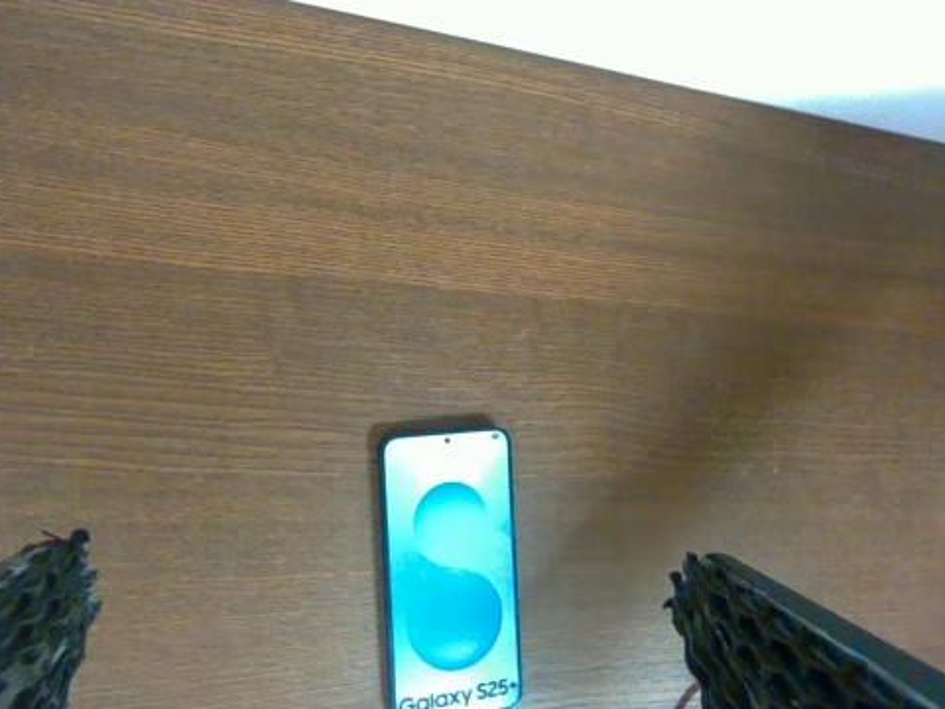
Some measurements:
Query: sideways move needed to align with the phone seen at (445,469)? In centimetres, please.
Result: Estimate: 3 cm to the right.
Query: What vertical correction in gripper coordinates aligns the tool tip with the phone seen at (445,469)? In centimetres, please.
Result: Go 14 cm down.
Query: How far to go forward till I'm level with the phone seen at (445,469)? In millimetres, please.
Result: 215 mm ahead.
